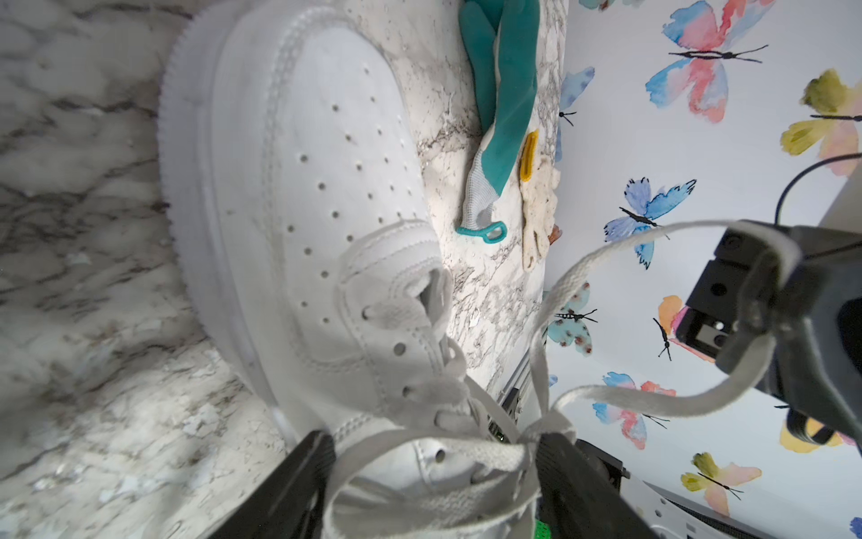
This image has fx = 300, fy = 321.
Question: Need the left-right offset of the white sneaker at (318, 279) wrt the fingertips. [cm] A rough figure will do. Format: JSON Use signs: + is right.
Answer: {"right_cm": -3}

